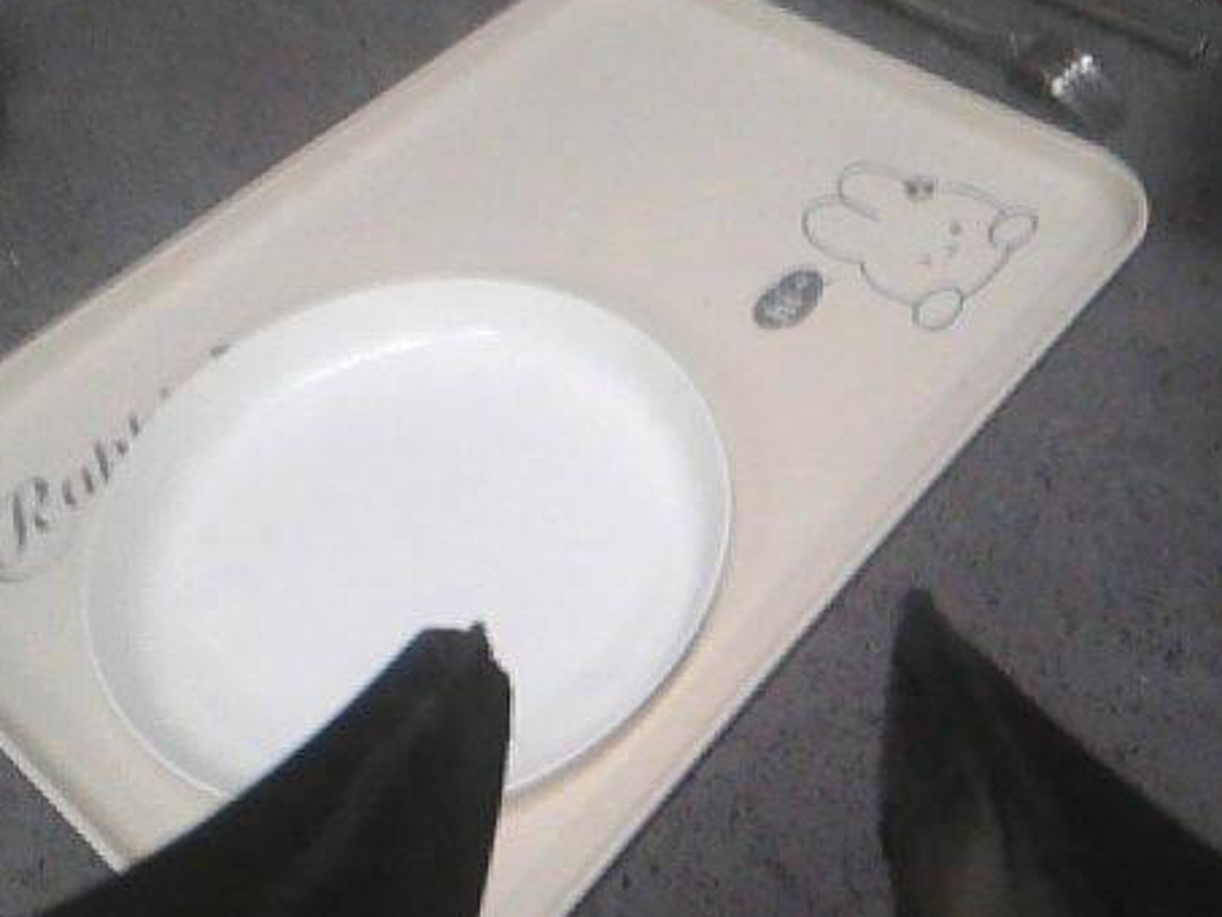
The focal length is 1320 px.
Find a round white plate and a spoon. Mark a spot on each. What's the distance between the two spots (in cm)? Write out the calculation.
Round white plate: pixel (443, 451), depth ~ 41.3 cm
Spoon: pixel (1050, 68), depth ~ 52.7 cm
Gap in the image plane ~ 26.6 cm
Depth gap = 52.7 - 41.3 = 11.4 cm
Straight-line distance = sqrt(gap in the image plane**2 + depth gap**2) = sqrt(26.6**2 + 11.4**2) = 28.9 cm
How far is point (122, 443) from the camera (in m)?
0.426
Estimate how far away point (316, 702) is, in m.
0.360
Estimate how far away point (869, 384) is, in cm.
42.7
